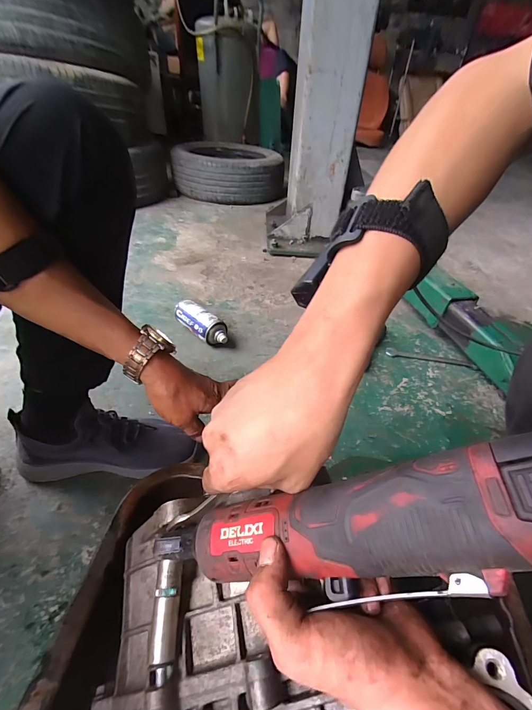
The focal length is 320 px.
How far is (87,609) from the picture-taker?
29.5cm

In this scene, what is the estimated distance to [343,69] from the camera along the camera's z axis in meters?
1.01

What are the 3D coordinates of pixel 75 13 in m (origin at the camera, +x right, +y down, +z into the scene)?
(-0.597, -1.076, 1.172)

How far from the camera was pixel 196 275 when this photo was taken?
3.557 feet

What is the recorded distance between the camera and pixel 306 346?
0.18 m

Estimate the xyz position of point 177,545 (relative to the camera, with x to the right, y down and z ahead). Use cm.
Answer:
(-6.6, 14.8, 24.1)

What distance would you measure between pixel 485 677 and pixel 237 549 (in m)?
0.15

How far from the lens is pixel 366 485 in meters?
0.16

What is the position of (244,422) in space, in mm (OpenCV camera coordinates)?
(-11, 39, 177)

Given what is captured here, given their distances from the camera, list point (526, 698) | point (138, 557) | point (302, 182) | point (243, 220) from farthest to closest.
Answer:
1. point (243, 220)
2. point (302, 182)
3. point (138, 557)
4. point (526, 698)

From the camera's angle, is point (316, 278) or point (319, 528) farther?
point (316, 278)

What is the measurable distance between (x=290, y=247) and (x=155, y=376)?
103.6cm

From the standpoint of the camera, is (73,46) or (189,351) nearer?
(189,351)

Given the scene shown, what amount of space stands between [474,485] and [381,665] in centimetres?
9.5

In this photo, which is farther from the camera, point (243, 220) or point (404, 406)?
point (243, 220)

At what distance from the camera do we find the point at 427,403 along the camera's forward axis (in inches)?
25.99

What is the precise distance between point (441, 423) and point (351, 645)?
22.67 inches

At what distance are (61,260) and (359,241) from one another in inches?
10.52

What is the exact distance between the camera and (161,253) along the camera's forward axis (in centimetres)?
120.4

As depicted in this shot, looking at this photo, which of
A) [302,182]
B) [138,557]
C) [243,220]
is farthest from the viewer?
[243,220]

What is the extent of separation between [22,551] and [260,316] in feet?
2.21

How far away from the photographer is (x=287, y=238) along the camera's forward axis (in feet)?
4.17

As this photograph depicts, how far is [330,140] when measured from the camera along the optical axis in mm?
1073
